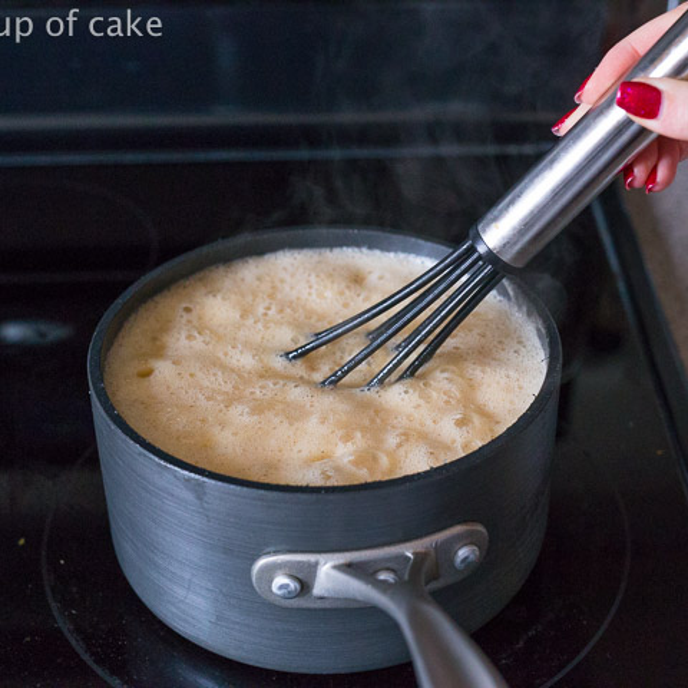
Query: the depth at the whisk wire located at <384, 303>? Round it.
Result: approximately 55 cm
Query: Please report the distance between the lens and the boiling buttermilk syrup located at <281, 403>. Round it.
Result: approximately 55 cm
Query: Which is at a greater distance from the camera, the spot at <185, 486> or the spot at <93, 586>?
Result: the spot at <93, 586>
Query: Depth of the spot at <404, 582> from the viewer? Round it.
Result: approximately 48 cm
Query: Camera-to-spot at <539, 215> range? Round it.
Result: approximately 52 cm
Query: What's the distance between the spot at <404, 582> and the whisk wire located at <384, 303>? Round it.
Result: approximately 11 cm
